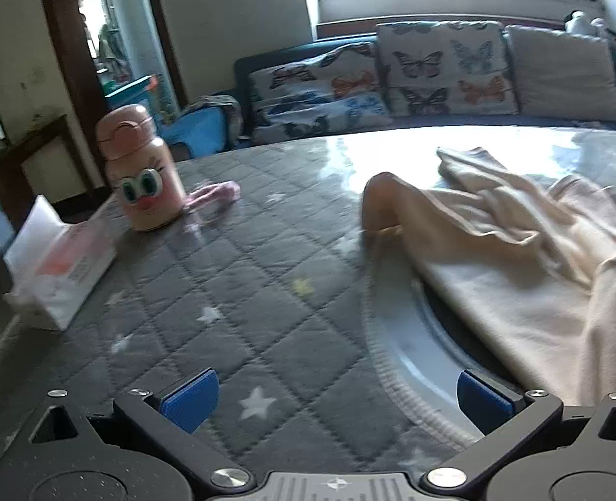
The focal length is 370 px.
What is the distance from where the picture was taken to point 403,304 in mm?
284

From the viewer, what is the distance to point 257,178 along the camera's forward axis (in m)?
0.533

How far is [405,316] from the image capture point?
0.902ft

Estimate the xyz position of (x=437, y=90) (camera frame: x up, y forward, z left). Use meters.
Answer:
(0.606, 1.244, -0.465)

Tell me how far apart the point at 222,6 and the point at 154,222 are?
4.866 ft

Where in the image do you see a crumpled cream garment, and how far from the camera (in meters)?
(551, 270), 0.265 meters

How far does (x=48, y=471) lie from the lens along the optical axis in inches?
2.01

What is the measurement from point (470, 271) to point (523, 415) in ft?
0.747

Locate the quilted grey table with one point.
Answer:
(236, 290)

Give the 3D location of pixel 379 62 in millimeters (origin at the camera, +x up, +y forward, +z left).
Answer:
(727, 1291, -257)

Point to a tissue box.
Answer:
(61,270)

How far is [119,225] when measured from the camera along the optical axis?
20.61 inches

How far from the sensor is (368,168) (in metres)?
0.485

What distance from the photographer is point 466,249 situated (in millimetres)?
296

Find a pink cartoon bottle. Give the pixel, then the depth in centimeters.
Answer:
(141, 170), 43.8 centimeters

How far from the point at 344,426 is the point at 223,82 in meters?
1.771

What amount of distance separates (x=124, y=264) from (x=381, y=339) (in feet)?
1.096

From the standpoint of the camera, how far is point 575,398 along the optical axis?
0.593 ft

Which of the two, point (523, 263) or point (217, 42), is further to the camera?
point (217, 42)

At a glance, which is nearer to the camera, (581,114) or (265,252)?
(265,252)

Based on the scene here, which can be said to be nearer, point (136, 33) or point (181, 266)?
point (181, 266)
